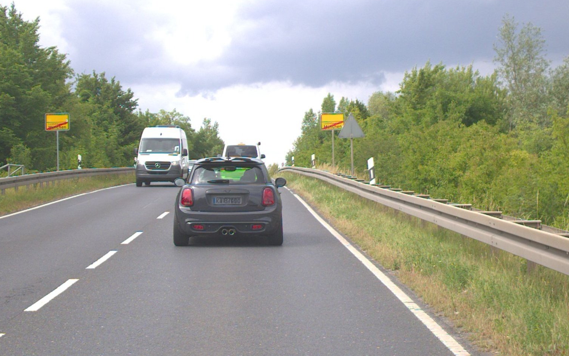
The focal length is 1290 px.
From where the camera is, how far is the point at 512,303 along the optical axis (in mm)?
11193

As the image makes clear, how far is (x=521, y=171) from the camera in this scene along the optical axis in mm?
26886

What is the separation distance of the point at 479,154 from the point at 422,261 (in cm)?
1224

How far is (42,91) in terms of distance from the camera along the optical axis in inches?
2222

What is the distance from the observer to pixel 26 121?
56.7m

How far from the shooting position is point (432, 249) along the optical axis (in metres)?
16.9

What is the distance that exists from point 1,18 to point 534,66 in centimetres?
2609

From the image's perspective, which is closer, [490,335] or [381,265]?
[490,335]

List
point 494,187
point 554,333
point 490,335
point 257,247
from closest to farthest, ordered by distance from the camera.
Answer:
1. point 554,333
2. point 490,335
3. point 257,247
4. point 494,187

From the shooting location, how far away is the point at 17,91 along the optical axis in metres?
56.3

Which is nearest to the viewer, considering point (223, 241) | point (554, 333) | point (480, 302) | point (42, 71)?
point (554, 333)

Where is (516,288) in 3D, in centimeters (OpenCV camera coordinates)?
(221, 105, 1230)

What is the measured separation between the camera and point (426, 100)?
5939 centimetres

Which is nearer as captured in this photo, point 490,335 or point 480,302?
point 490,335

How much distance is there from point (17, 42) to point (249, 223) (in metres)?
45.8

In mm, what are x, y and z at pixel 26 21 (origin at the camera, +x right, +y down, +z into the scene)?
(-11786, -7077, 58330)

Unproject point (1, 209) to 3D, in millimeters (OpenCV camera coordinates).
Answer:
(-6736, 739, 30501)

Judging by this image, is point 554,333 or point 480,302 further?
point 480,302

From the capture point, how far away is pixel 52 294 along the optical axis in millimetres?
13617

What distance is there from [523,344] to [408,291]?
4.56m

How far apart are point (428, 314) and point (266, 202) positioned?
314 inches

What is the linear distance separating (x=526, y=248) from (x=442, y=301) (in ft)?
3.32

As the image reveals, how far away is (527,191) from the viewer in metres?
22.7
